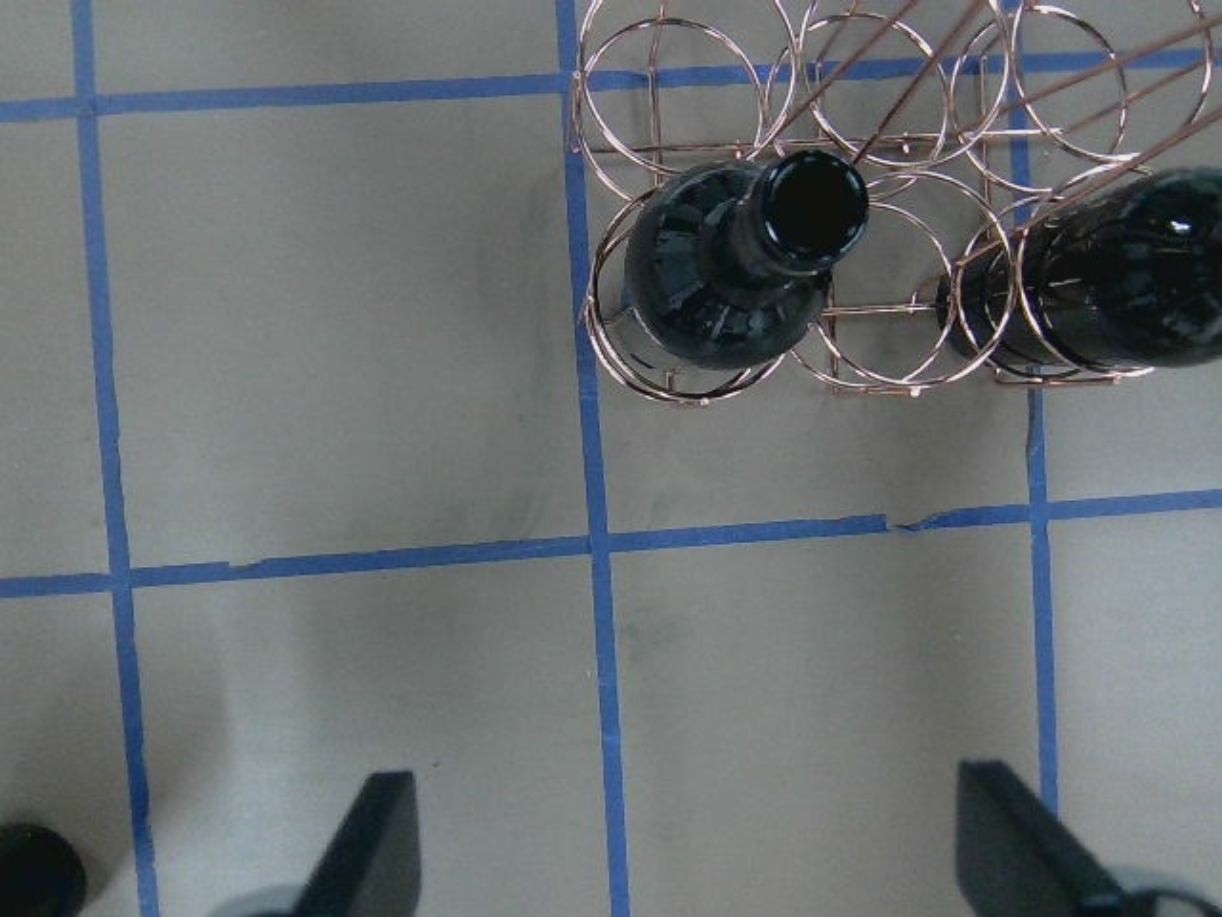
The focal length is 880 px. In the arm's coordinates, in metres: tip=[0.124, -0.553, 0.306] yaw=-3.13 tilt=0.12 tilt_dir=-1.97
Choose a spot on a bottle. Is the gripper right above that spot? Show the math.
Bottle: pixel (760, 224)
Where the gripper would land: (611, 582)
Error right in the picture ≈ 0.026 m
Error up in the picture ≈ 0.115 m
Picture right, in the arm's axes = (cos(yaw), sin(yaw)) = (cos(-3.13), sin(-3.13)) = (-1.000, -0.012)
Picture up, in the arm's axes = (-sin(yaw), cos(yaw)) = (0.012, -1.000)
Move = error right × picture right + error up × picture up = 0.026 × (-1.000, -0.012) + 0.115 × (0.012, -1.000) = (-0.025, -0.115) m
Target = tip + move = (0.124, -0.553) + (-0.025, -0.115) = (0.099, -0.668) m
Distance to move = √((-0.025)² + (-0.115)²) = 0.118 m
Lined up (within 0.02 m)? 0.118 ≥ 0.02, so no
